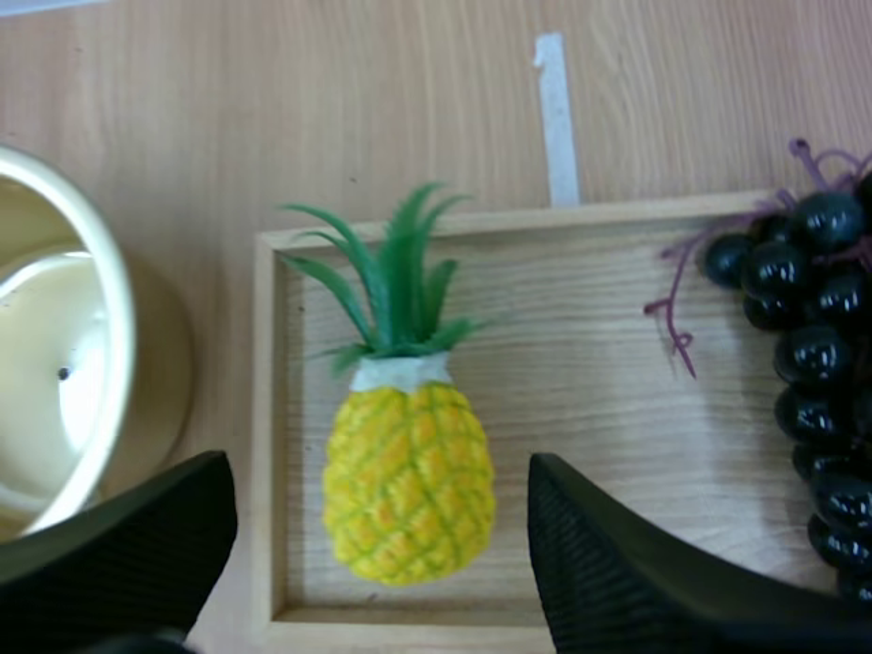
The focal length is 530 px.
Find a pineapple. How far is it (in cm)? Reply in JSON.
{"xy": [410, 504], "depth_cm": 15.3}
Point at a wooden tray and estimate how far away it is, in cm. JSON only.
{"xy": [579, 380], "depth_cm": 20.8}
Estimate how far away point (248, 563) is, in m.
0.23
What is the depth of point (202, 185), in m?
0.26
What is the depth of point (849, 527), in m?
0.15
